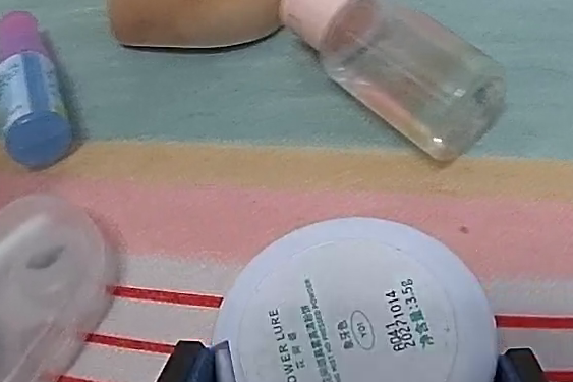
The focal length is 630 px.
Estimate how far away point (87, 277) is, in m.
0.14
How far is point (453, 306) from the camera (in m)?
0.12
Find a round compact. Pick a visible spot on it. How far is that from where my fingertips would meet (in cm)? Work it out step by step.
Where the fingertips would meet: pixel (352, 373), depth ≈ 12.9 cm
Round compact: pixel (356, 351), depth ≈ 11.9 cm
Forward = object depth - fingertip depth = 11.9 - 12.9 = -1.0 cm
Right of the fingertips ≈ 0.1 cm
Down from the fingertips ≈ -0.7 cm
Straight-line distance = √(forward² + right² + down²) = √((-1.0)² + 0.1² + (-0.7)²) = 1.2 cm
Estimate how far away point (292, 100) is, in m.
0.17
